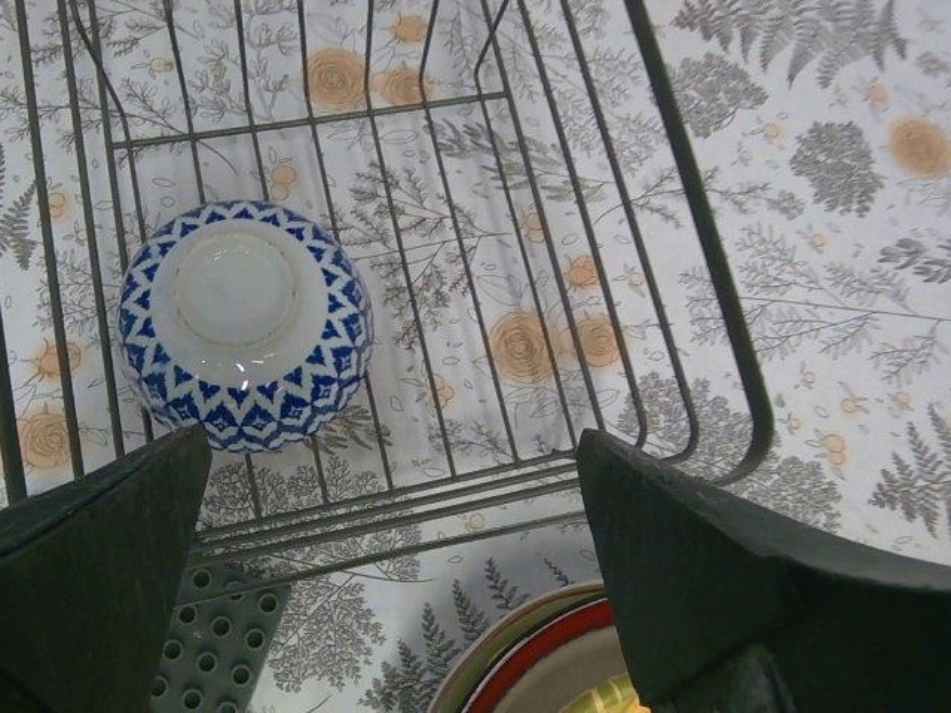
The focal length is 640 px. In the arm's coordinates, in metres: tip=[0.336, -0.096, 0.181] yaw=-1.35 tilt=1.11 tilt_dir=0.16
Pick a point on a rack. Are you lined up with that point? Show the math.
Rack: pixel (474, 186)
Spot straight below the gripper: (351, 479)
Gap right in the picture ~ 0.065 m
Gap up in the picture ~ 0.160 m
Picture right, in the arm's axes = (cos(yaw), sin(yaw)) = (cos(-1.35), sin(-1.35)) = (0.219, -0.976)
Picture up, in the arm's axes = (-sin(yaw), cos(yaw)) = (0.976, 0.219)
Move = gap right * picture right + gap up * picture up = 0.065 * (0.219, -0.976) + 0.160 * (0.976, 0.219) = (0.170, -0.028) m
New position = tip + move = (0.336, -0.096) + (0.170, -0.028) = (0.506, -0.124) m
Length of the move = sqrt(0.170**2 + (-0.028)**2) = 0.172 m
Lined up (within 0.02 m)? 0.172 >= 0.02, so no
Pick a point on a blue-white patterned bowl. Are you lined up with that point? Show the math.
Blue-white patterned bowl: pixel (247, 308)
Spot straight below the gripper: (351, 479)
Gap right in the picture ~ -0.045 m
Gap up in the picture ~ 0.060 m
Picture right, in the arm's axes = (cos(yaw), sin(yaw)) = (cos(-1.35), sin(-1.35)) = (0.219, -0.976)
Picture up, in the arm's axes = (-sin(yaw), cos(yaw)) = (0.976, 0.219)
Move = gap right * picture right + gap up * picture up = -0.045 * (0.219, -0.976) + 0.060 * (0.976, 0.219) = (0.049, 0.057) m
New position = tip + move = (0.336, -0.096) + (0.049, 0.057) = (0.385, -0.039) m
Length of the move = sqrt(0.049**2 + 0.057**2) = 0.075 m
Lined up (within 0.02 m)? 0.075 >= 0.02, so no
